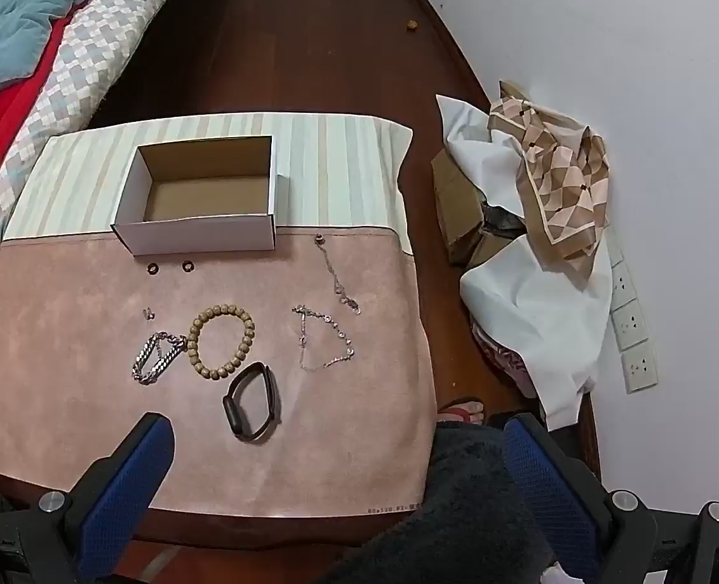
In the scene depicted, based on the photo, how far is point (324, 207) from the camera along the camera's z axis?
48.2 cm

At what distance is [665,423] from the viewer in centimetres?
56.5

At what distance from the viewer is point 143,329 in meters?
0.386

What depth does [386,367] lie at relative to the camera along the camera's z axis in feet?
1.343

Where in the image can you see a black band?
[251, 402]

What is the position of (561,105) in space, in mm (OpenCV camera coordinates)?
(531, -487, 841)

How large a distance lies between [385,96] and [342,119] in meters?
0.833

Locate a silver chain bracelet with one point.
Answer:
(157, 357)

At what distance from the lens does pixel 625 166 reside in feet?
2.165

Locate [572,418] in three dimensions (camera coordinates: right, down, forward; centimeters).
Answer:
(48.8, 28.0, 76.3)

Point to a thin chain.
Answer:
[338,285]

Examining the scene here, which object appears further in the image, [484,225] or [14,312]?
[484,225]

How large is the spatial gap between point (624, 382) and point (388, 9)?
189.7 centimetres

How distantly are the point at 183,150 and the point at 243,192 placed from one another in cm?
9.7

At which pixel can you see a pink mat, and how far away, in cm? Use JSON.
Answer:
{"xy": [75, 381], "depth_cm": 34.7}

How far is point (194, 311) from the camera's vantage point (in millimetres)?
404

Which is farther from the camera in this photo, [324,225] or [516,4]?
[516,4]

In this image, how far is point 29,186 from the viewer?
43.6 centimetres

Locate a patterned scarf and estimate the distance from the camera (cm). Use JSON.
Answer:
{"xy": [557, 178], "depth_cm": 75.6}

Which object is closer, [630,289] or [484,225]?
[630,289]

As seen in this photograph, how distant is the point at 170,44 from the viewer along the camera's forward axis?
4.260 ft

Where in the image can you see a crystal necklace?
[326, 338]

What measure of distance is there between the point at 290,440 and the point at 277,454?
1.9cm
